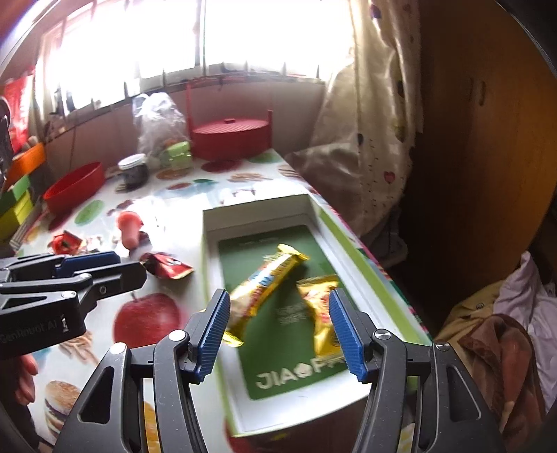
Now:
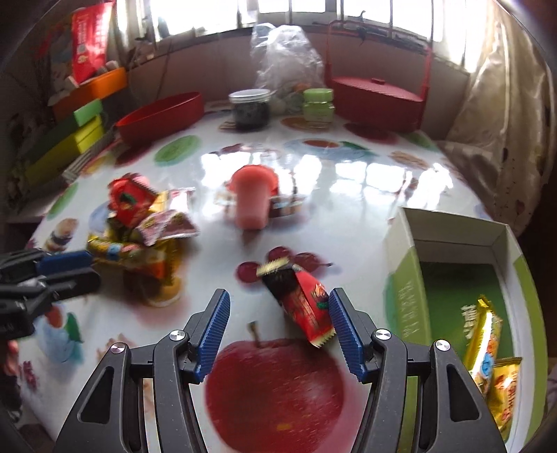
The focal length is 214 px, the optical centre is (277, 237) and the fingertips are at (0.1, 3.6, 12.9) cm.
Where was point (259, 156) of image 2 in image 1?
[139, 206]
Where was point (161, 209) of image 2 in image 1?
[84, 249]
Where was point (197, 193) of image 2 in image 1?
[103, 237]
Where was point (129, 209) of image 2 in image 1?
[67, 250]
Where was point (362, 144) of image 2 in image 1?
[210, 177]
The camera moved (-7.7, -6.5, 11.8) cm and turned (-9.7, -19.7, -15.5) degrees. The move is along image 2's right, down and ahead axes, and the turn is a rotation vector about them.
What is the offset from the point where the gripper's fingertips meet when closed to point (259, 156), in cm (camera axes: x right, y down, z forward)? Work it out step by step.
Same point in image 1: (139, 206)
Lens distortion: too large to triangulate
Depth ≈ 25.8 cm
Right of the camera ≈ -2.3 cm
Down from the camera ≈ -10.3 cm
Offset = (right, down, depth) - fingertips = (-2.3, -10.3, 25.8) - (0.1, 3.6, 12.9) = (-2.4, -13.9, 12.9) cm
Between the fingers? no
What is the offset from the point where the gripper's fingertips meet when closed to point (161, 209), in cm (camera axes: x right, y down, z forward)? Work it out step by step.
Same point in image 1: (84, 249)
Lens distortion: too large to triangulate
Depth ≈ 18.2 cm
Right of the camera ≈ -11.1 cm
Down from the camera ≈ -2.6 cm
Offset = (right, down, depth) - fingertips = (-11.1, -2.6, 18.2) - (0.1, 3.6, 12.9) = (-11.2, -6.2, 5.3) cm
Between the fingers? no
